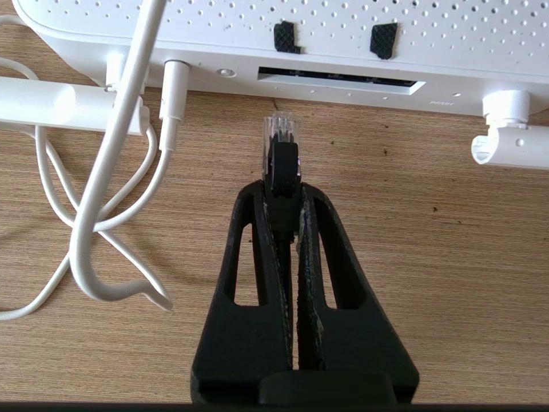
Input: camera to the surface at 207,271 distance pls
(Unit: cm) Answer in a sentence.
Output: In camera coordinates, the surface at 207,271 has a depth of 14.5 centimetres.
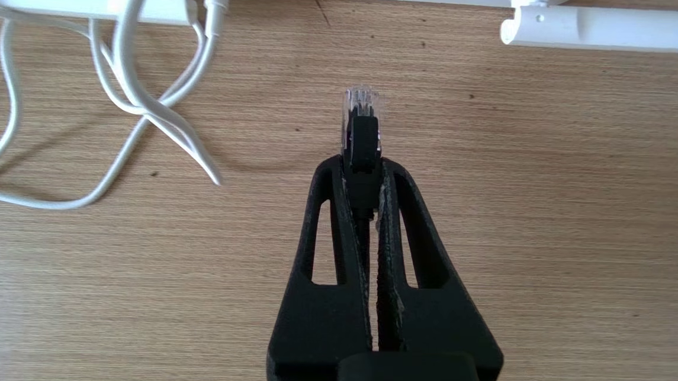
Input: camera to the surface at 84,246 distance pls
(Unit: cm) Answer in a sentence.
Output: In camera coordinates, the surface at 84,246 has a depth of 15.4 centimetres.
